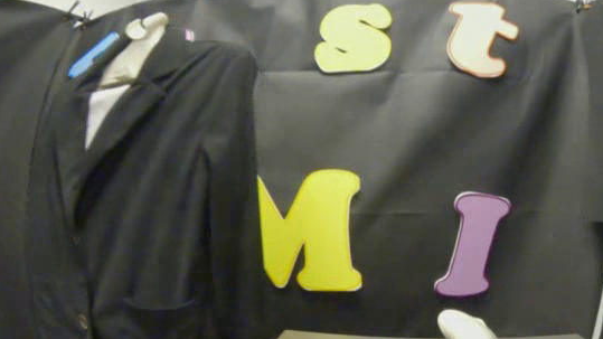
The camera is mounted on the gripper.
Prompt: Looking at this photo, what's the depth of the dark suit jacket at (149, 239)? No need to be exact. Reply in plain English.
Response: The camera is 41 cm from the dark suit jacket at (149, 239).

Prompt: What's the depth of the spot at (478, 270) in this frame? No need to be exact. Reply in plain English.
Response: Its depth is about 76 cm.

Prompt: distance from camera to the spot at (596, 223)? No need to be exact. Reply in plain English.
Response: That's 63 cm.

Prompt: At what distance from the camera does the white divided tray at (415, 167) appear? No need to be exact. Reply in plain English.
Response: This photo doesn't show any white divided tray.

